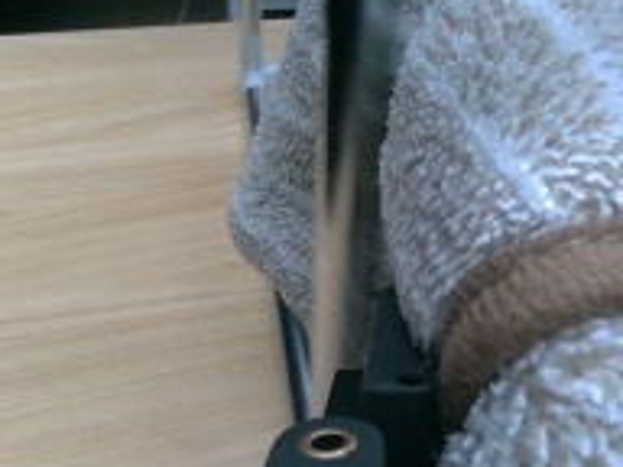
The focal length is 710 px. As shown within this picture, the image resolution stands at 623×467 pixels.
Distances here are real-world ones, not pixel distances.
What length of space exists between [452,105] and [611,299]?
3.4 centimetres

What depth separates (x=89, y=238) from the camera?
268 mm

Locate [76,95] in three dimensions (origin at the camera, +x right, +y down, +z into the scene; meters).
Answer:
(-0.109, -0.064, 0.364)

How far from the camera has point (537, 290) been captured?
0.077 m

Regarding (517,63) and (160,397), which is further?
(160,397)

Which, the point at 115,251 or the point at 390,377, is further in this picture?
the point at 115,251

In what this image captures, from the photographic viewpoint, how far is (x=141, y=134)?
0.333 metres

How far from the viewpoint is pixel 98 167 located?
30.9 cm

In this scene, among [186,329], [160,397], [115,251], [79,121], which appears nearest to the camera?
[160,397]

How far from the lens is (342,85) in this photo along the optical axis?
110mm

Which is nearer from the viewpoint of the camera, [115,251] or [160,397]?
[160,397]

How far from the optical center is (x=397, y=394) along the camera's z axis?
0.263 ft

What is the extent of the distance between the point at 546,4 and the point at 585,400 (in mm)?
56

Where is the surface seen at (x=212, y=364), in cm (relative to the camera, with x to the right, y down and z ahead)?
(-2.9, 4.0, 21.6)

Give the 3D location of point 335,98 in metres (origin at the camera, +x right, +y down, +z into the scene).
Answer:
(0.004, -0.021, 0.112)

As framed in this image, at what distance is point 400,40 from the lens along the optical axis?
0.105m

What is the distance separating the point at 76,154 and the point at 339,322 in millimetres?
218

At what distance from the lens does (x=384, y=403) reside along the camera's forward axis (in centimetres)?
8.0

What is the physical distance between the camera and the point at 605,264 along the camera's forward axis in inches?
3.00

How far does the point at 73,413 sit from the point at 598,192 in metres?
0.165

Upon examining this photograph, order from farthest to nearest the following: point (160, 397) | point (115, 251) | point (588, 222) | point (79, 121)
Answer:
point (79, 121)
point (115, 251)
point (160, 397)
point (588, 222)

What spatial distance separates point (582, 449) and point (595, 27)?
59 mm
